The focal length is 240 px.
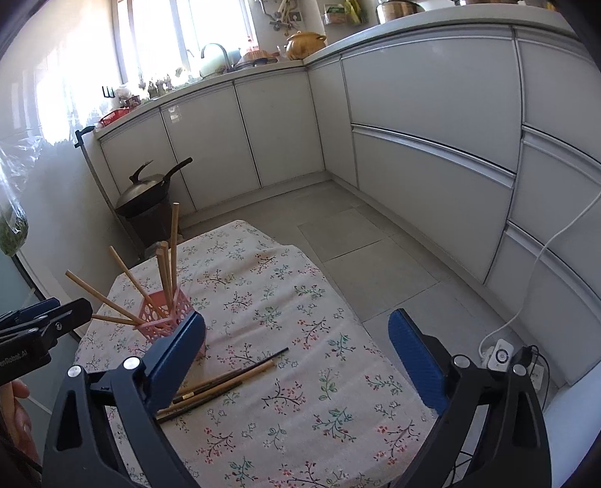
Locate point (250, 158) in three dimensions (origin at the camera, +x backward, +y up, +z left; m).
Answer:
(-1.211, 0.471, 0.272)

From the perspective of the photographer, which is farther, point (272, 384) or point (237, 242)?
point (237, 242)

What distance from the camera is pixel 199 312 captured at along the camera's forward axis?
401mm

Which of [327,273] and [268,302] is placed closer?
[268,302]

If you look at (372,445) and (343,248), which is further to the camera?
(343,248)

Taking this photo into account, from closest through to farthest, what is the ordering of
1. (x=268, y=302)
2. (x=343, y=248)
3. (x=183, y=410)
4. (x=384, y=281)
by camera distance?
(x=183, y=410) → (x=268, y=302) → (x=384, y=281) → (x=343, y=248)

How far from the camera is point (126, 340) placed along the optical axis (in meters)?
0.356

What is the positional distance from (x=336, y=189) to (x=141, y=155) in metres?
1.118

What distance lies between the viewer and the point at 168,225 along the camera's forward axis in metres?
1.010

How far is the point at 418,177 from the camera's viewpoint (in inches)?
25.65

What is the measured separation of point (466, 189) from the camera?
481 millimetres

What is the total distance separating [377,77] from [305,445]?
3.002 ft

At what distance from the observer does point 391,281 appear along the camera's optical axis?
0.711 m

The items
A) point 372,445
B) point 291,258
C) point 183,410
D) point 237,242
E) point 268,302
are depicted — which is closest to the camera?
point 372,445

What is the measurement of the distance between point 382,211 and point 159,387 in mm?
1059

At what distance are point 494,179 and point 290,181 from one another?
1.127 metres

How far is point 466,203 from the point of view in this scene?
0.496 m

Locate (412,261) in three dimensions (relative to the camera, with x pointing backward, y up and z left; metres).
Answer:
(-0.761, -0.059, -0.392)

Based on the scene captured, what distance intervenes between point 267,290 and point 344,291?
1.211 ft

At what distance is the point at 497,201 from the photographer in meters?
0.393

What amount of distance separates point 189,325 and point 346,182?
125.7 cm

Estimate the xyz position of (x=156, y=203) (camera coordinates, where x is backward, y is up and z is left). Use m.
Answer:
(-0.916, 0.189, 0.653)

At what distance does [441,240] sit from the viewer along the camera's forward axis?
0.648 meters
